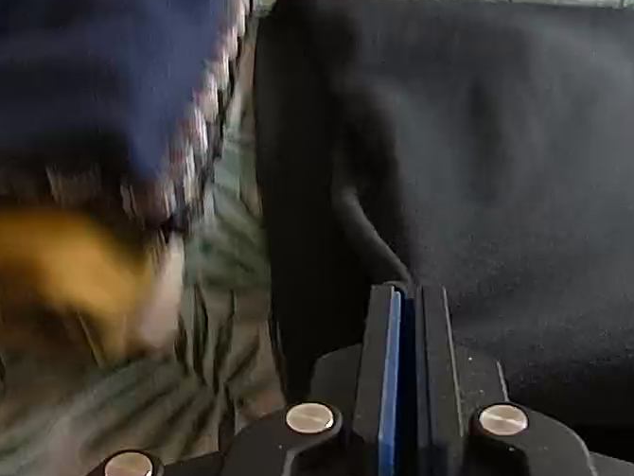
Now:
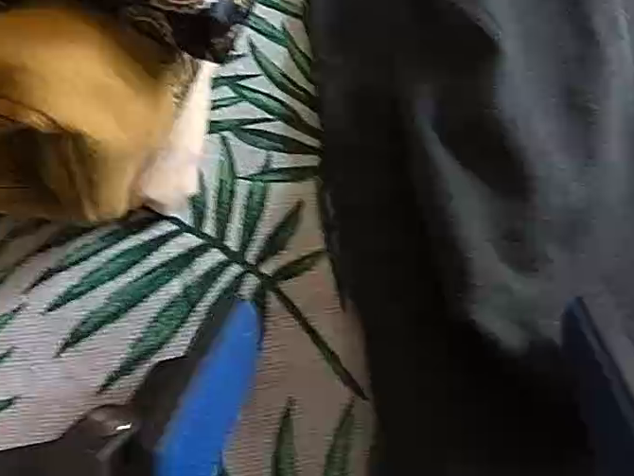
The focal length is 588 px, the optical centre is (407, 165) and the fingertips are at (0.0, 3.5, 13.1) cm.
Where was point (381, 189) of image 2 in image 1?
[321, 318]
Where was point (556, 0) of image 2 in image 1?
[471, 129]
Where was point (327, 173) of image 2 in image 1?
[277, 311]
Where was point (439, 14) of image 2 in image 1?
[366, 157]
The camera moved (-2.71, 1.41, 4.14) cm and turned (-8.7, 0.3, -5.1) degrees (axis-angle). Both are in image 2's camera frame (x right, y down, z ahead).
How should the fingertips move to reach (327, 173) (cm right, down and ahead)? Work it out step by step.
Match in image 1: (277, 311)
Lens distortion: too large to triangulate
Depth by eye ≈ 15.4 cm
Right of the camera = (x - centre x) * depth / focal length = (327 - 407) * 15.4 / 588 = -2.1 cm
Down from the camera = (y - centre y) * depth / focal length = (173 - 165) * 15.4 / 588 = 0.2 cm
Offset = (right, down, depth) - fingertips = (-2.1, 0.2, 15.4) - (0.0, 3.5, 13.1) = (-2.1, -3.3, 2.3) cm
Between the fingers? no
